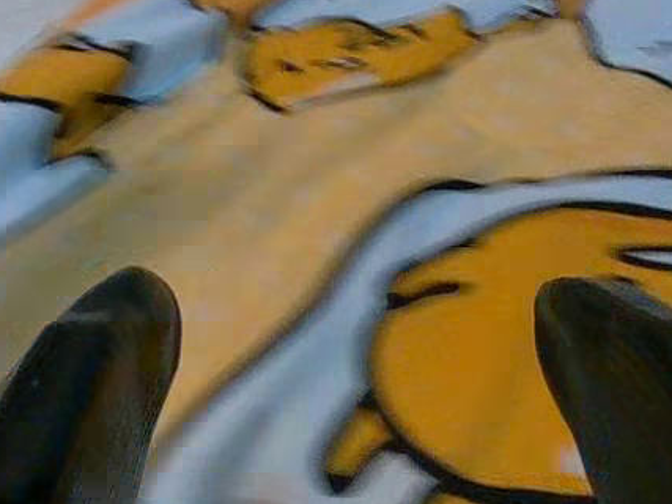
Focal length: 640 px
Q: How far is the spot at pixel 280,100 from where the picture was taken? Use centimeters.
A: About 30.3 centimeters
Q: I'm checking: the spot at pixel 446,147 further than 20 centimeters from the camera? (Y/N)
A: Y
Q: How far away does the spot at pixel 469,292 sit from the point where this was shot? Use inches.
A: About 8.0 inches
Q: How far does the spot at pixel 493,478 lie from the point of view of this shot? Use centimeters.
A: About 16.3 centimeters
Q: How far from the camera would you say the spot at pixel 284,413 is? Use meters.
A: About 0.176 meters
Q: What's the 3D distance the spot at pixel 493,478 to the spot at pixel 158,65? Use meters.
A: About 0.257 meters
